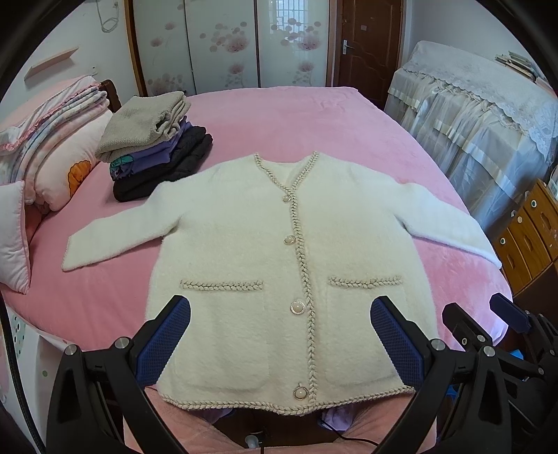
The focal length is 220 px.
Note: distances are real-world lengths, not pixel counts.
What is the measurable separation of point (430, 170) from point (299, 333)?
2.301ft

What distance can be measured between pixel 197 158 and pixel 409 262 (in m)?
0.631

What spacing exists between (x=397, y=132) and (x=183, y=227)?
0.920 meters

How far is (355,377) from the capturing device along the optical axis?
0.268 m

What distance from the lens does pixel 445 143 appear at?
947 mm

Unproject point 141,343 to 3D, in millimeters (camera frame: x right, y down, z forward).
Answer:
(-55, 43, 66)

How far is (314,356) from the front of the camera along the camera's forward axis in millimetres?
284

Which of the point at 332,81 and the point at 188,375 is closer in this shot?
the point at 188,375

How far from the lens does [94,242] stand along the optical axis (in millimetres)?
422

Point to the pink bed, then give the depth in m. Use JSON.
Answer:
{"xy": [279, 119], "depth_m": 0.847}

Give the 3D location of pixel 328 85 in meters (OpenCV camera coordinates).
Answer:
(0.542, -1.617, 1.825)

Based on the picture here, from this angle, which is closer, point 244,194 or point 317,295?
point 317,295

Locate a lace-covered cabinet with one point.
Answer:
(488,105)

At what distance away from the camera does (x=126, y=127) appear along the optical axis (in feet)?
1.431

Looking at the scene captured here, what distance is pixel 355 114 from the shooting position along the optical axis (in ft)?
2.913

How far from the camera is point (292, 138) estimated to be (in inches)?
28.12

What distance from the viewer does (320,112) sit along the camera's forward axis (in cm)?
91.1

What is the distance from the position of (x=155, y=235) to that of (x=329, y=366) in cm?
43.0

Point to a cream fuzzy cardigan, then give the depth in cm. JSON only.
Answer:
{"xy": [244, 244], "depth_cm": 40.7}

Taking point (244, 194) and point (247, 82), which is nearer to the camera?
point (244, 194)
